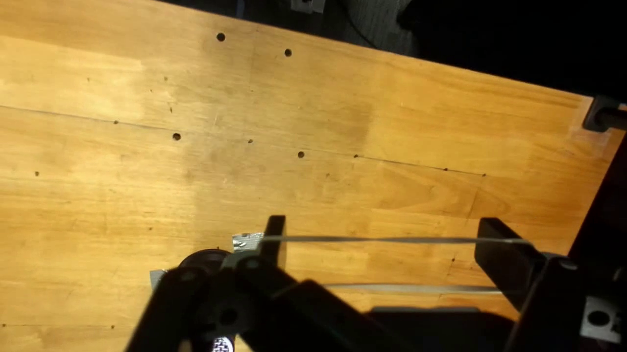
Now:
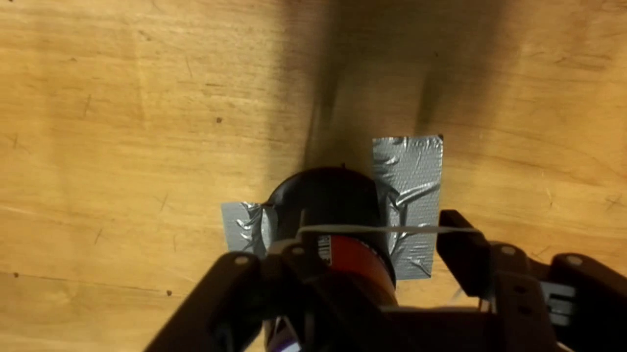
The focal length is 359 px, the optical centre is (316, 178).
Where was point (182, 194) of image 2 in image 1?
[126, 267]
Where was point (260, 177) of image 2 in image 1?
[172, 256]
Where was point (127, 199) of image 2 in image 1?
[91, 272]
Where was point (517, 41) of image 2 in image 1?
[294, 192]
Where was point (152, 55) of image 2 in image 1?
[115, 199]
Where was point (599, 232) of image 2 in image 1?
[349, 272]
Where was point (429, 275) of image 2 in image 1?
hidden
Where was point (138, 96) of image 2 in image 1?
[105, 218]
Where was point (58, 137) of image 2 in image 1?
[52, 240]
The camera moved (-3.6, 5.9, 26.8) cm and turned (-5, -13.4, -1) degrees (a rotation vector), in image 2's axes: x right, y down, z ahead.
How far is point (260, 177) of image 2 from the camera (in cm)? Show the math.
Same point in image 1: (172, 256)
Lens distortion: small
Corrected for the turn = (172, 256) rotated by (5, 13.4, 1) degrees = (263, 218)
Disparity in y = 218 - 177 = 41 px
Pixels from centre = 218 - 178 = 40 px
Depth = (focal length * move down - pixels from centre * move ahead) / disparity = (359 * 5.9 - 40 * 26.8) / 41 = (2118.1 - 1072) / 41 = 1046.1 / 41 = 25.5 cm
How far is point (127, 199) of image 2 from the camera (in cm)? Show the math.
Same point in image 1: (91, 272)
Lens distortion: small
Corrected for the turn = (91, 272) rotated by (5, 13.4, 1) degrees = (196, 228)
Disparity in x = 196 - 127 = 69 px
Pixels from centre = 196 - 316 = -120 px
Depth = (focal length * move right - pixels from centre * move ahead) / disparity = (359 * (-3.6) - (-120) * 26.8) / 69 = (-1292.4 - (-3216)) / 69 = 1923.6 / 69 = 27.9 cm
